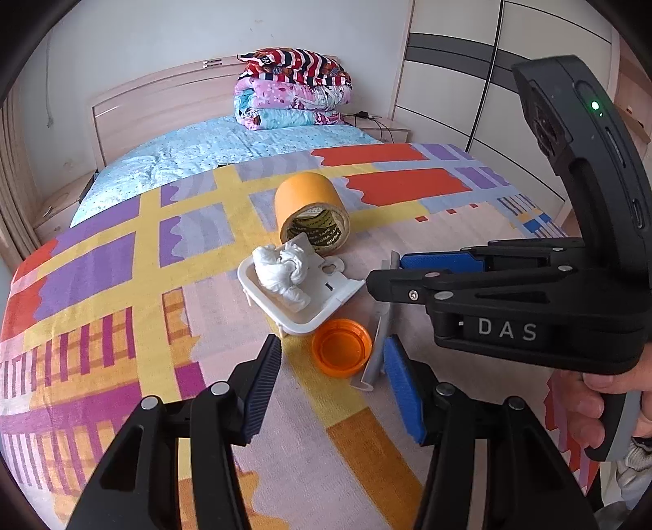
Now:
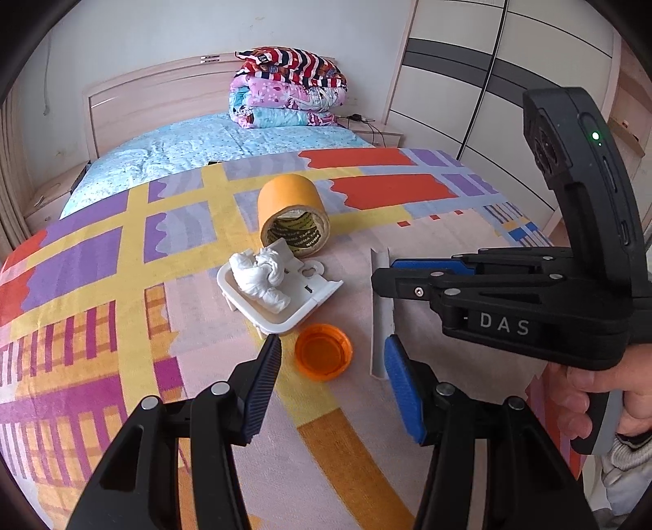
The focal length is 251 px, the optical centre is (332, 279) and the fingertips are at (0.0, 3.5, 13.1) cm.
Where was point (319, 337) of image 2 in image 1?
[339, 334]
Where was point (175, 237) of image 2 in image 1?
[191, 240]
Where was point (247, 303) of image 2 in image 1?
[269, 301]
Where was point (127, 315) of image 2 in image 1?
[145, 321]
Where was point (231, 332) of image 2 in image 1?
[254, 334]
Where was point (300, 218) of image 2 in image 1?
[319, 216]
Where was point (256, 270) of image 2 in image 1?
[280, 267]
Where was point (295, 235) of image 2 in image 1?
[315, 233]
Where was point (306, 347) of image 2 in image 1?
[326, 345]
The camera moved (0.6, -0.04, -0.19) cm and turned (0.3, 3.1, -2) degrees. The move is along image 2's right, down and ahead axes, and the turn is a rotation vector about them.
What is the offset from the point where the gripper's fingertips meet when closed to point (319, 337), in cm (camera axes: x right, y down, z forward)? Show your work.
Same point in image 1: (339, 334)
Lens distortion: too large to triangulate
Estimated depth ≈ 13.3 cm
Right of the camera = (x - centre x) * depth / focal length = (319 - 332) * 13.3 / 251 = -0.7 cm
Down from the camera = (y - centre y) * depth / focal length = (337 - 279) * 13.3 / 251 = 3.1 cm
From the fingertips = (right, down, depth) - fingertips = (-0.7, 3.1, 13.3) - (0.0, 3.5, 13.1) = (-0.7, -0.4, 0.2) cm
If I closed now, would that point be between the fingertips? yes
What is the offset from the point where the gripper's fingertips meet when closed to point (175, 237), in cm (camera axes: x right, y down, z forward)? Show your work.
Same point in image 1: (191, 240)
Lens distortion: too large to triangulate
Estimated depth ≈ 17.0 cm
Right of the camera ≈ -12.6 cm
Down from the camera ≈ -3.3 cm
From the fingertips = (right, down, depth) - fingertips = (-12.6, -3.3, 17.0) - (0.0, 3.5, 13.1) = (-12.6, -6.8, 3.9) cm
If I closed now, would that point be between the fingertips? no
